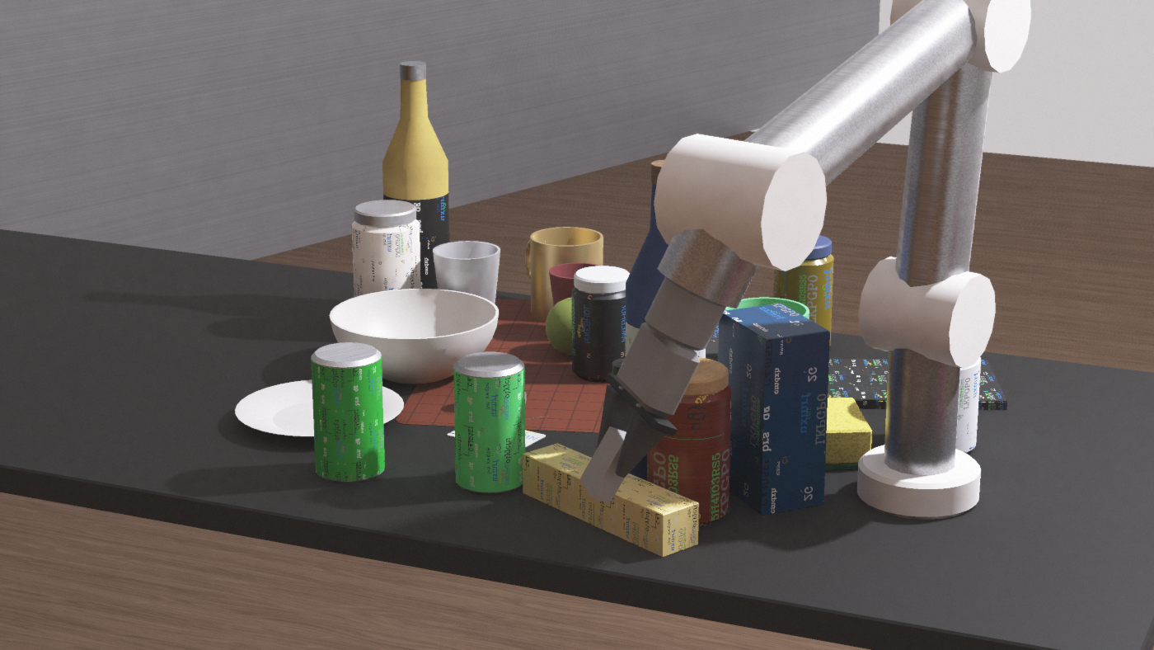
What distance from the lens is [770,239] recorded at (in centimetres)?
150.0

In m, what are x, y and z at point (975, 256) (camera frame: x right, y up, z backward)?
(1.036, 0.179, -5.558)

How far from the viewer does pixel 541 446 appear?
2.119m

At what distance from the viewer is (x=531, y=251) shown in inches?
98.68

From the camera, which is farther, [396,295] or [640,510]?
[396,295]

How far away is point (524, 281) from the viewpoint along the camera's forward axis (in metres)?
5.341

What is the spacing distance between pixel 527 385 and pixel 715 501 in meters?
0.421

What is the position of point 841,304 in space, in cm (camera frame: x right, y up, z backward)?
(63.6, 4.9, -515.1)

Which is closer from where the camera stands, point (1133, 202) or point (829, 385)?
point (829, 385)

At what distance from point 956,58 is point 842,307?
335.7cm

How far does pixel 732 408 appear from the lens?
1978mm

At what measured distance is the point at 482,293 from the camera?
2404 millimetres

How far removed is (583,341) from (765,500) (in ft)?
1.327

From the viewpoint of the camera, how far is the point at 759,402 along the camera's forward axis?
6.314ft

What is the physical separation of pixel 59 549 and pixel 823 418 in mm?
2167

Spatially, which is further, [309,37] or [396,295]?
[309,37]

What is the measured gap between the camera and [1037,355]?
4780 millimetres
